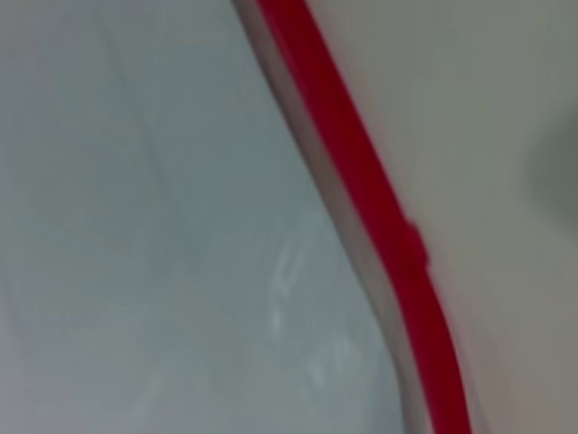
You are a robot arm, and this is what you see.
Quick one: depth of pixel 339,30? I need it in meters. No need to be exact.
0.27 meters

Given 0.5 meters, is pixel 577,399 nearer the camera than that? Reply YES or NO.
YES

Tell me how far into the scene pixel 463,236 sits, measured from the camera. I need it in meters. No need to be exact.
0.24 meters

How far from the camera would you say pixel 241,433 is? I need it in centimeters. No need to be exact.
26 centimeters

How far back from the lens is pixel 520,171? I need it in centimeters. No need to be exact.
24 centimeters

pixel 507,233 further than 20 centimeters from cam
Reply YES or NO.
YES

